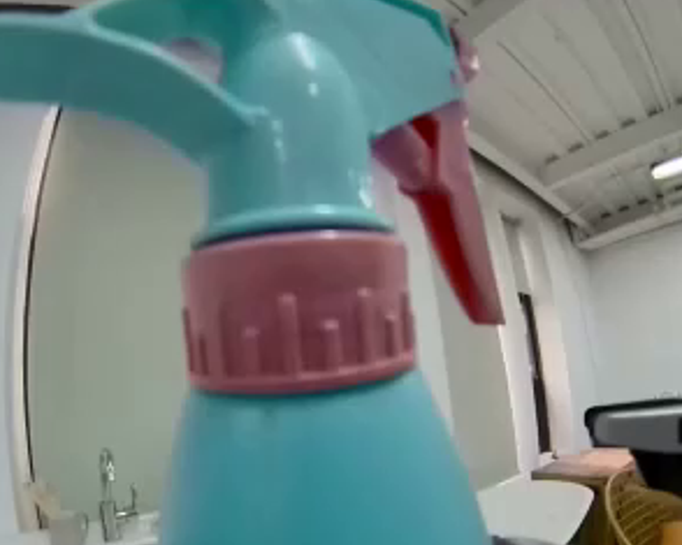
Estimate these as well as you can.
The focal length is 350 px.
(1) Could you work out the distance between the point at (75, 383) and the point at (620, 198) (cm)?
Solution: Approx. 466.8 centimeters.
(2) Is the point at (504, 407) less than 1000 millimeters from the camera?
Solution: Nope.
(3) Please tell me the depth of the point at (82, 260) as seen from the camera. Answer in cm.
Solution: Approx. 106.6 centimeters.
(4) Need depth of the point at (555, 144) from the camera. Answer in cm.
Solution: Approx. 271.3 centimeters.
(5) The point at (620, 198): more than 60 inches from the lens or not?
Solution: Yep.
